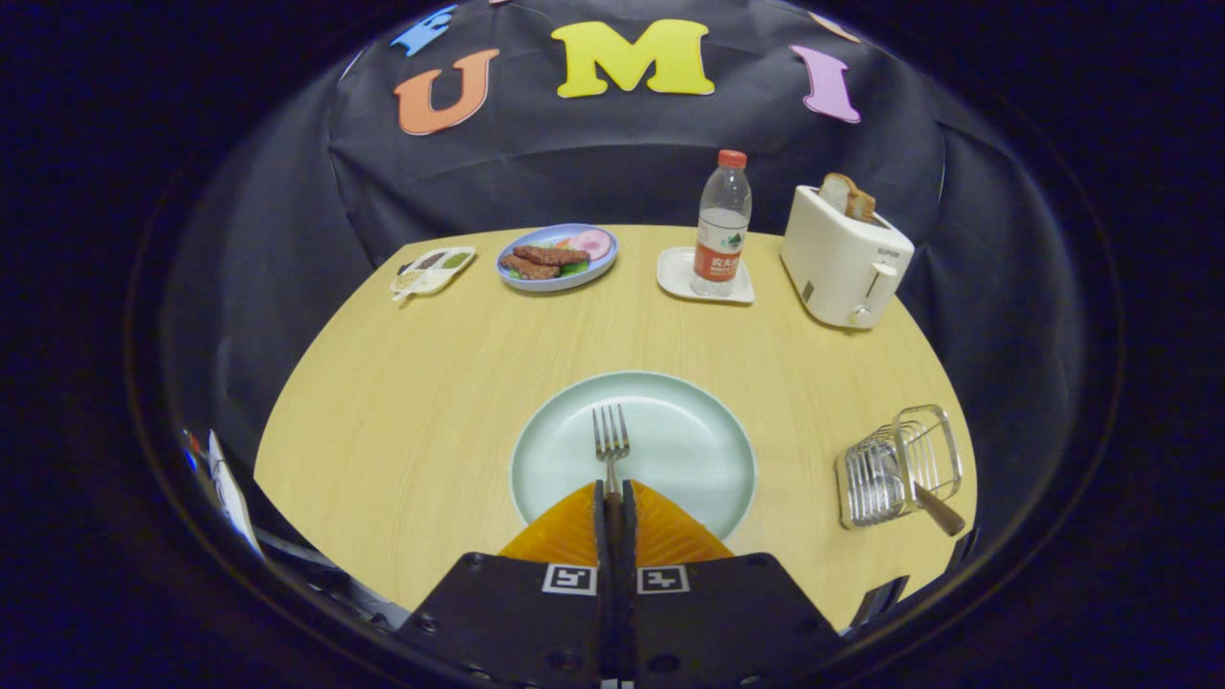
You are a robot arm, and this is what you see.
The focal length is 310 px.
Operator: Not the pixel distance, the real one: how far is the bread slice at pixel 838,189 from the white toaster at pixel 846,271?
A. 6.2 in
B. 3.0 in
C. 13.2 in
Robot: A. 6.2 in
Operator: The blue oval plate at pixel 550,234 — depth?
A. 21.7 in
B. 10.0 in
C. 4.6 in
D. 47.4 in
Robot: A. 21.7 in
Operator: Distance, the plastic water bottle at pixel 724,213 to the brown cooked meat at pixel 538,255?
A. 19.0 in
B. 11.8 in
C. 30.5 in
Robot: B. 11.8 in
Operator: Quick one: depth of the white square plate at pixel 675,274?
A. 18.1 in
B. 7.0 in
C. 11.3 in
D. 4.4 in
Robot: A. 18.1 in
